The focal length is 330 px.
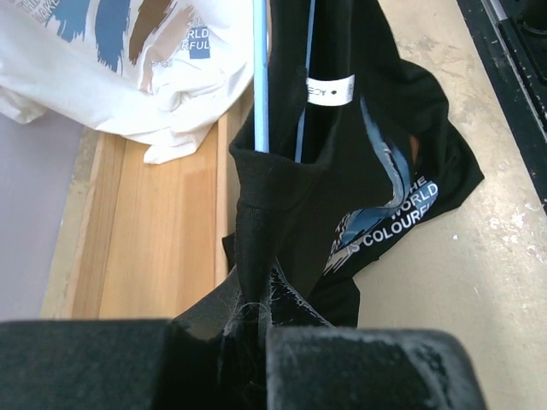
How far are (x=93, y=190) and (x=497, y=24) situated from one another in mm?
652

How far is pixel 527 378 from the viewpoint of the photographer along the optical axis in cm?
31.7

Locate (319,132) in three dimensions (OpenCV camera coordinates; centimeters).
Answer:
(1.9, -3.4, 15.3)

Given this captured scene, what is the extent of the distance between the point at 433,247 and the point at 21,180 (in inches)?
24.16

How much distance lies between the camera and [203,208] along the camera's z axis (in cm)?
49.2

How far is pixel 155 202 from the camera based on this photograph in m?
0.52

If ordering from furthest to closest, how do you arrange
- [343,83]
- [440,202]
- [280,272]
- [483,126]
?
[483,126] > [440,202] > [343,83] > [280,272]

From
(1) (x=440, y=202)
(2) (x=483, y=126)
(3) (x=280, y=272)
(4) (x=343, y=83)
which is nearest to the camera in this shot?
(3) (x=280, y=272)

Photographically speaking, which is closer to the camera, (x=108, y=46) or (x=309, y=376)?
(x=309, y=376)

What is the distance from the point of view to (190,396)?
0.151 feet

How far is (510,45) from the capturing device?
1.507 ft

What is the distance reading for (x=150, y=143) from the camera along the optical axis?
55.7cm

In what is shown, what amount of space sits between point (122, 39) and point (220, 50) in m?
0.16

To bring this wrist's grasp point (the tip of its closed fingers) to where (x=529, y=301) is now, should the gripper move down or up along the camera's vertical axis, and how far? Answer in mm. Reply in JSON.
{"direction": "down", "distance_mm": 73}

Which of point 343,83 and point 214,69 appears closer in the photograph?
point 343,83

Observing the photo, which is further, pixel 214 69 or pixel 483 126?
pixel 214 69

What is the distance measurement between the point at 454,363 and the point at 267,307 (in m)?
0.06

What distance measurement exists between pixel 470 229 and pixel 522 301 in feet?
0.29

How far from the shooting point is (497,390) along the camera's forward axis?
320 millimetres

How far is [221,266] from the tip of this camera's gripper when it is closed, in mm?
259

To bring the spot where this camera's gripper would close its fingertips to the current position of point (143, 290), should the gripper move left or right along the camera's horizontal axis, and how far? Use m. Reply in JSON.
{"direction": "left", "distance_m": 0.182}

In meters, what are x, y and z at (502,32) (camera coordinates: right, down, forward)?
(0.322, -0.251, 0.472)

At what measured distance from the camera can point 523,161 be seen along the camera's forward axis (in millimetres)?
397

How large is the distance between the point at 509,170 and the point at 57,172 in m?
0.70

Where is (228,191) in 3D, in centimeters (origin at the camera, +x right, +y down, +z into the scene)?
(-6.5, -2.1, 44.2)

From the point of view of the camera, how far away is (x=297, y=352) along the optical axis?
3.2cm

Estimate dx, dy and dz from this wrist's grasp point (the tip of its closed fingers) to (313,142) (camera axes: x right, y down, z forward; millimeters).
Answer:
(24, -55, 3)
